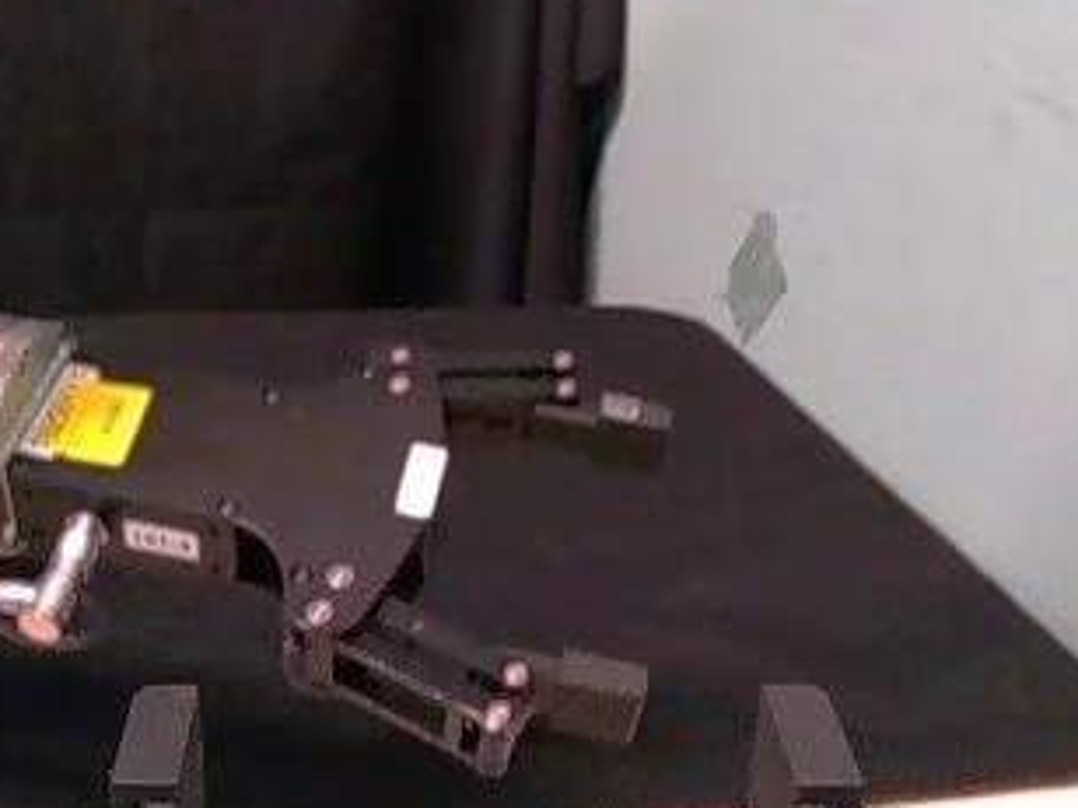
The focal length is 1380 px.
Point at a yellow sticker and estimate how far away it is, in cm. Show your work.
Pixel: (92, 424)
Edge pixels: (53, 405), (139, 434)
Span in pixels = √((139 - 53)² + (434 - 405)²) = 91 px
Actual span ≈ 2.2 cm
Depth = focal length × actual span / span in pixels = 1380 × 2.2 / 91 = 33.4 cm
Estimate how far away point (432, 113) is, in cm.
99.5
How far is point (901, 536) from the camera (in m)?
0.577
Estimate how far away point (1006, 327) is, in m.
0.554
